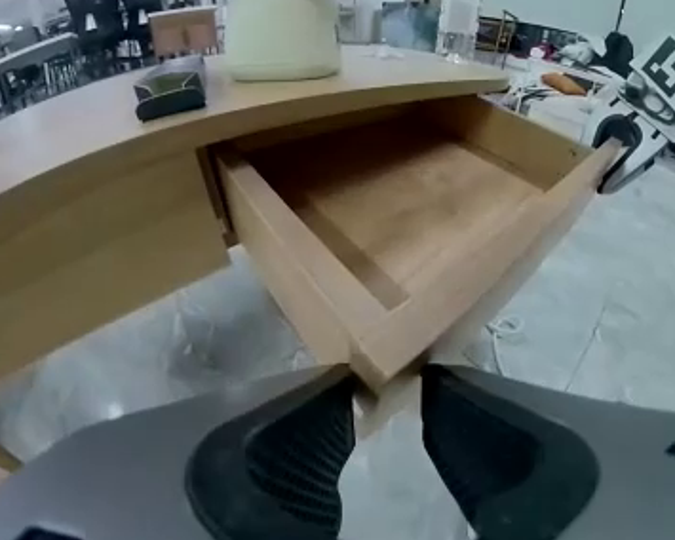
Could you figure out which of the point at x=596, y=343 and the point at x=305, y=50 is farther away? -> point at x=596, y=343
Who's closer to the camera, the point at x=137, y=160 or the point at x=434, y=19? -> point at x=137, y=160
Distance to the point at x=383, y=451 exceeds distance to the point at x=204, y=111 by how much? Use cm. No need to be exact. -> 27
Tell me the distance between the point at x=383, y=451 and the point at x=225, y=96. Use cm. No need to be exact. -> 51
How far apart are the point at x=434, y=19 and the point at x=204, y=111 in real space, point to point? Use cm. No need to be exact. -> 343
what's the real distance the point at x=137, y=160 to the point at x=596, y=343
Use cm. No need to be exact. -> 79
